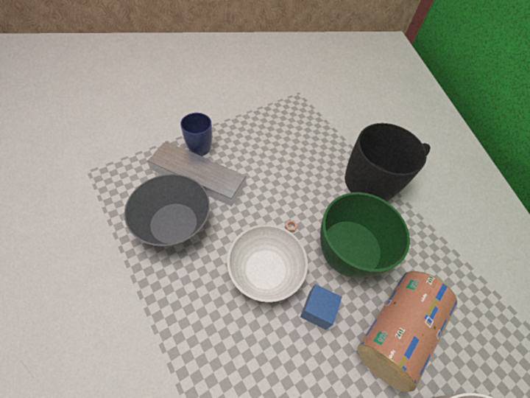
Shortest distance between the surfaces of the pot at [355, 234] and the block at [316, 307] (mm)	32
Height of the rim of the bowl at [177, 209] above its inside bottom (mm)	44
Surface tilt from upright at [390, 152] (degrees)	5
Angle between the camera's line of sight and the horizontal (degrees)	57
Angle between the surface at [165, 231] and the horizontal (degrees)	0
